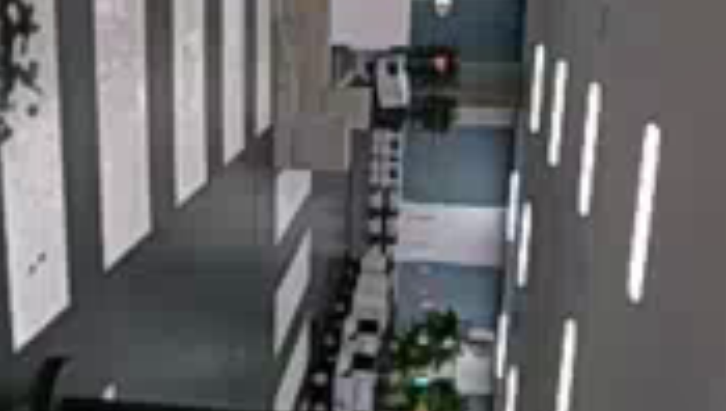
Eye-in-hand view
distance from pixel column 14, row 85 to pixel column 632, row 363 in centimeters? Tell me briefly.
It comes to 519 cm.
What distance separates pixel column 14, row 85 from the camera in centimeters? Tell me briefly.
Depth: 244 cm.
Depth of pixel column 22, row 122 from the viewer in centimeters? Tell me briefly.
Estimated at 252 cm.
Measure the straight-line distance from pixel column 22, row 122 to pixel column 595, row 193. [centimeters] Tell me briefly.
Close to 653 cm.
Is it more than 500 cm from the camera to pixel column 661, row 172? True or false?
true
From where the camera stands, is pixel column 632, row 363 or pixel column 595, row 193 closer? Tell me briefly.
Pixel column 632, row 363 is closer.
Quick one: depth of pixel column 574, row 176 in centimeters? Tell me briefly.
The camera is 942 cm from pixel column 574, row 176.
